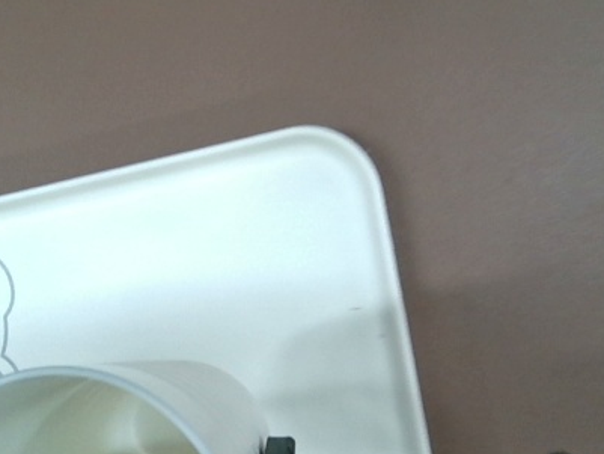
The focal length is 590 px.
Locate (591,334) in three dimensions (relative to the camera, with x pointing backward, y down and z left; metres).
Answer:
(-0.239, 0.044, -0.120)

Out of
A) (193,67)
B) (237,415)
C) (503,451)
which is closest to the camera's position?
(237,415)

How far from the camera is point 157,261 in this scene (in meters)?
0.273

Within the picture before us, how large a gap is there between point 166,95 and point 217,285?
9.3 centimetres

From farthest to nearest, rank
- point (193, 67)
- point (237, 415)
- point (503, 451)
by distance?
1. point (193, 67)
2. point (503, 451)
3. point (237, 415)

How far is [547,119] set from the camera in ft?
0.807

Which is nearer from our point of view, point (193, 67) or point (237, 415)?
point (237, 415)

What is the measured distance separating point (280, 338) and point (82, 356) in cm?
10.0

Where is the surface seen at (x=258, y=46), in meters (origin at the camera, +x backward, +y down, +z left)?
(-0.271, -0.083, 0.020)

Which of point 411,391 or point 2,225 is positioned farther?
point 2,225

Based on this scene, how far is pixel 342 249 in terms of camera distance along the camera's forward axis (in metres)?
0.257

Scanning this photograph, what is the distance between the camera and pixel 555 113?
24.5cm

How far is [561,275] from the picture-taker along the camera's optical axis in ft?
0.795

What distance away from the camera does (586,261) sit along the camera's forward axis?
24.0 cm

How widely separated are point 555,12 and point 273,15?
12.1cm

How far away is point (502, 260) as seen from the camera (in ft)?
0.811

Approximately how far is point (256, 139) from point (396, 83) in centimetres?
6.6

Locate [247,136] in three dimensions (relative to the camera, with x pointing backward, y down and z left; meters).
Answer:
(-0.270, -0.041, 0.025)

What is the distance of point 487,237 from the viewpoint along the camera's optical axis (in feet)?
0.816

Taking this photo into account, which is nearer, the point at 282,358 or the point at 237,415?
the point at 237,415

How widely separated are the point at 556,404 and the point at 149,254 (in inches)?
7.54

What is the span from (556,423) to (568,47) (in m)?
0.157

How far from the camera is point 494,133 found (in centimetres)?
25.0
